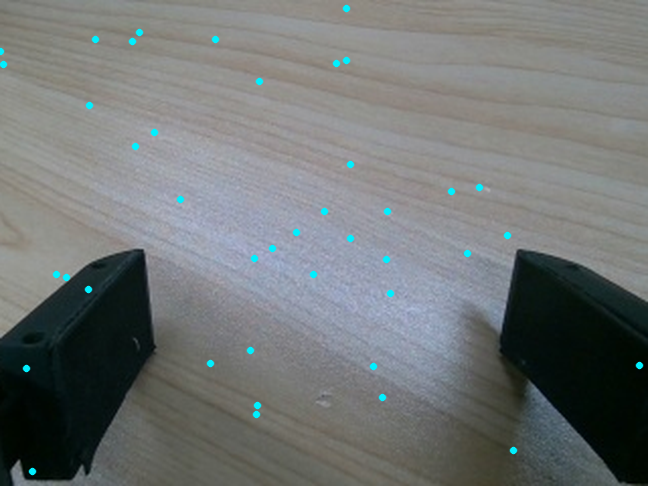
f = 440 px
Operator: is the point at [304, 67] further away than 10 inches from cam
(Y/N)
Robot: N
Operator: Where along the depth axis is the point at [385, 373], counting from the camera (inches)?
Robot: 4.0 inches
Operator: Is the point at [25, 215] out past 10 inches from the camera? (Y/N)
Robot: N
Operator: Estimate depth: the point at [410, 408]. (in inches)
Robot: 3.9 inches
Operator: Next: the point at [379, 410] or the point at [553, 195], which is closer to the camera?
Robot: the point at [379, 410]
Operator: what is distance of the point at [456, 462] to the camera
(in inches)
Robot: 3.7 inches
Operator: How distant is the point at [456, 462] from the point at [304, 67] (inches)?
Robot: 4.8 inches
